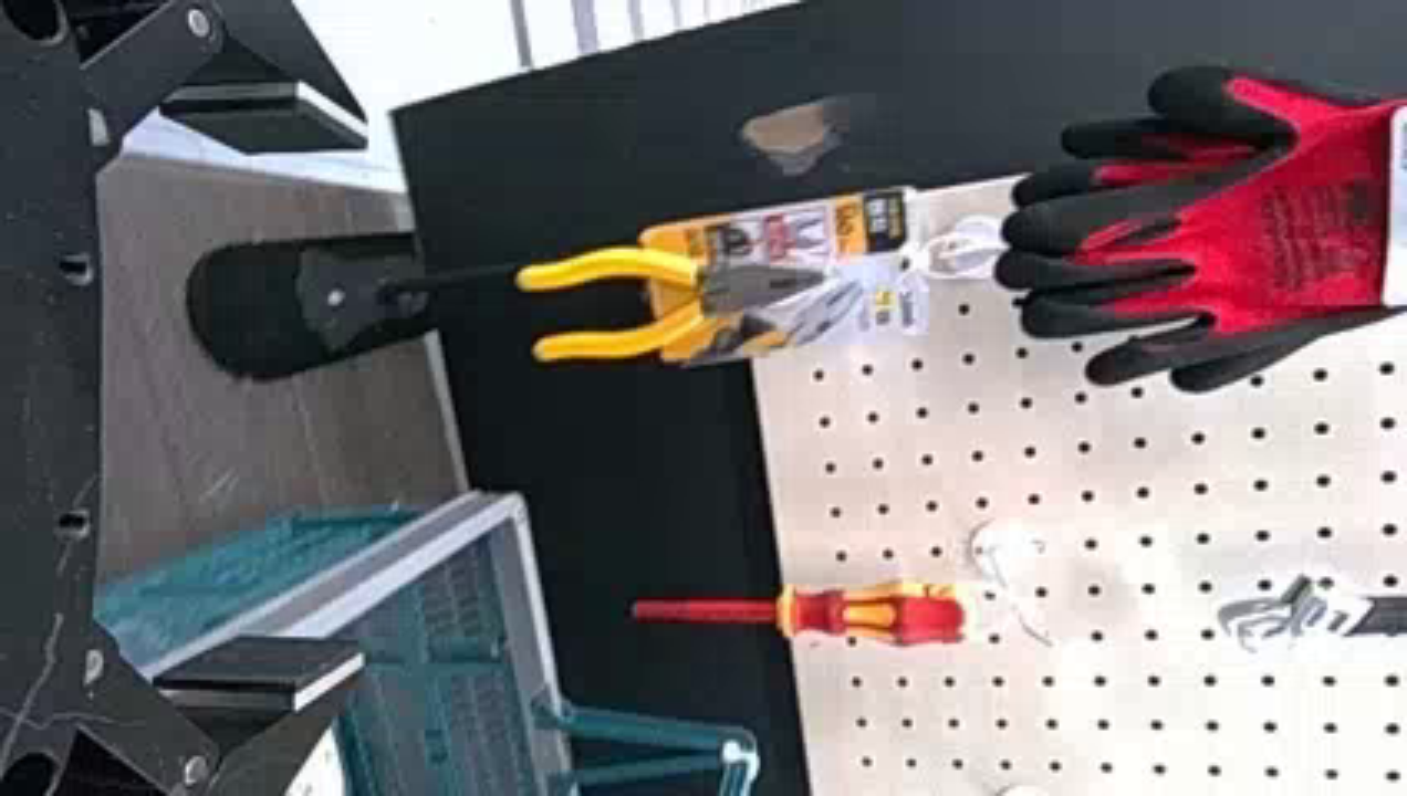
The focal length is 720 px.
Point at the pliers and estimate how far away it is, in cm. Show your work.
Location: (715, 290)
Endpoints: (670, 253), (674, 343)
Size in the image = sqrt((674 - 670)**2 + (343 - 253)**2) = 90 px
Physical size ~ 4.5 cm
Depth = focal length * physical size / size in the image = 720 * 4.5 / 90 = 36.0 cm
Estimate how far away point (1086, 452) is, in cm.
40.8
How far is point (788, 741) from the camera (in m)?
0.535
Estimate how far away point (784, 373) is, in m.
0.444
